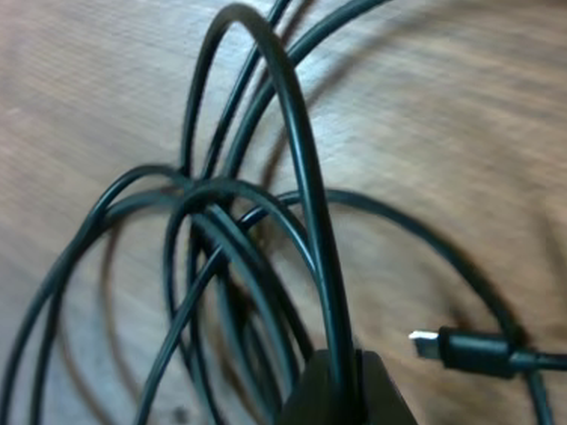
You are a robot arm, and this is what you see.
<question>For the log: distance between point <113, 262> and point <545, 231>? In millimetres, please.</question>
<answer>~129 millimetres.</answer>
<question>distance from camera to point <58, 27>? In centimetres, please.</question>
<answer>~18.2 centimetres.</answer>
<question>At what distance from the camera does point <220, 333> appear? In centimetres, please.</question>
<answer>~14.3 centimetres.</answer>
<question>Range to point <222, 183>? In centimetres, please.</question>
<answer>~12.8 centimetres.</answer>
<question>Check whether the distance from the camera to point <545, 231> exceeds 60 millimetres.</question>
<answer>Yes.</answer>
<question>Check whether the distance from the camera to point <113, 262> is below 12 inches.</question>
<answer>Yes.</answer>
